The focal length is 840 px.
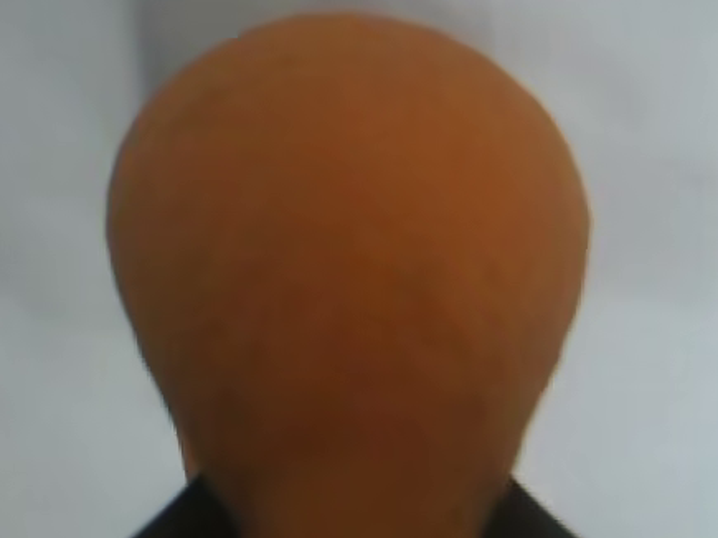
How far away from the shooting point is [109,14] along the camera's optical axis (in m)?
0.124

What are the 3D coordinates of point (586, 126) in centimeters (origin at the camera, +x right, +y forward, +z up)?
(3.3, 12.3, 2.0)

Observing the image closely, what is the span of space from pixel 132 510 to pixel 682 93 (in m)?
0.123

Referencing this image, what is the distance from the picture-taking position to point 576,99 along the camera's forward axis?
0.121 metres

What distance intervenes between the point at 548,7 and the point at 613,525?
91mm

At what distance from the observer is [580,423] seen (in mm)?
147

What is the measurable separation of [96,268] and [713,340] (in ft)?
0.327

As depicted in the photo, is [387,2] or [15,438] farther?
[15,438]

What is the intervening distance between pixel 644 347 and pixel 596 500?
0.103ft

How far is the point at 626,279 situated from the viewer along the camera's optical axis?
134mm

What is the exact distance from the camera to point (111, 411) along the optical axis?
160mm

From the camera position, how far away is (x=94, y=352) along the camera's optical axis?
15.4 cm

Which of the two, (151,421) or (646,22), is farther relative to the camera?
(151,421)

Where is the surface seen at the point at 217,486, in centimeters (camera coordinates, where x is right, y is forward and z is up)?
(-1.4, 9.0, -2.2)

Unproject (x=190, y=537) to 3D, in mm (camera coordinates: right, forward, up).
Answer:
(-15, 81, -24)

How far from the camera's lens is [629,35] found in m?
0.116

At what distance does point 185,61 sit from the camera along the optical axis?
0.413 ft

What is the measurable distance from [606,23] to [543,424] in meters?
0.068

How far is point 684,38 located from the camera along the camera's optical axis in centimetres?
11.6

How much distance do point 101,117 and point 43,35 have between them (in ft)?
0.047
